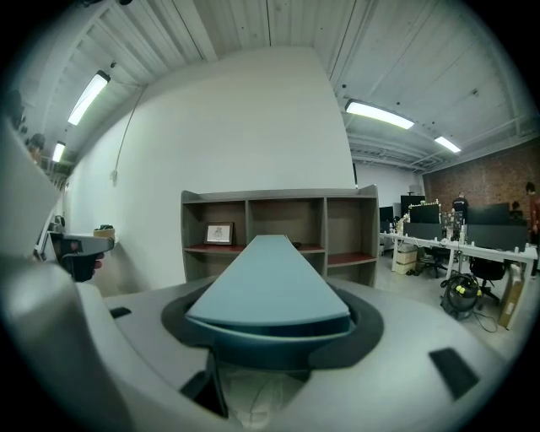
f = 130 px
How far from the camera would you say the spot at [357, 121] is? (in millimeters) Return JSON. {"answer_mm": 1685}
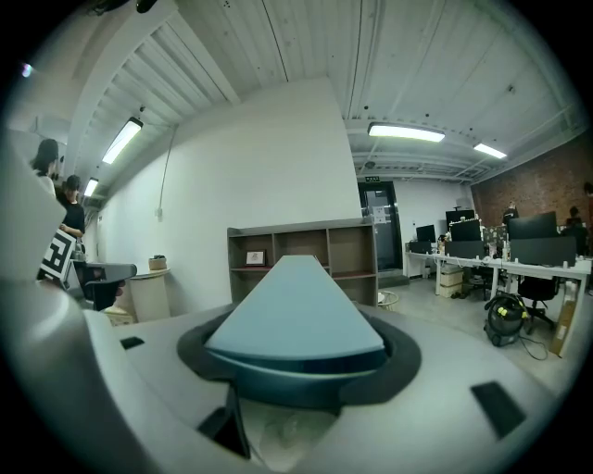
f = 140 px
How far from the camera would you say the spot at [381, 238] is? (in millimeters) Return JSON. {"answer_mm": 3289}
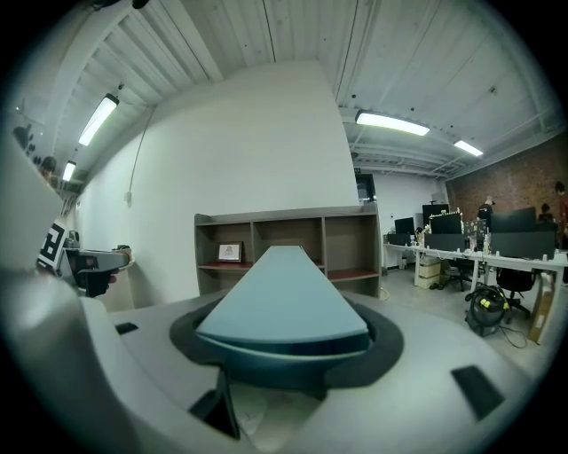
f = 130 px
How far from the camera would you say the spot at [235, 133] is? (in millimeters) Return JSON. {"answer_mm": 761}
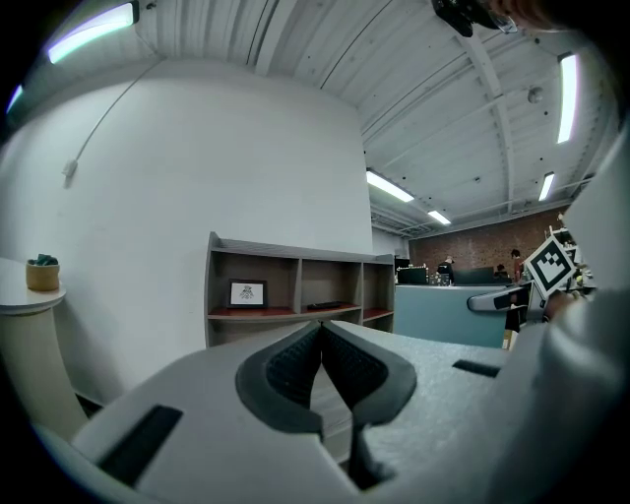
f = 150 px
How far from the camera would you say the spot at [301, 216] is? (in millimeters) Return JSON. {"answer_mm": 716}
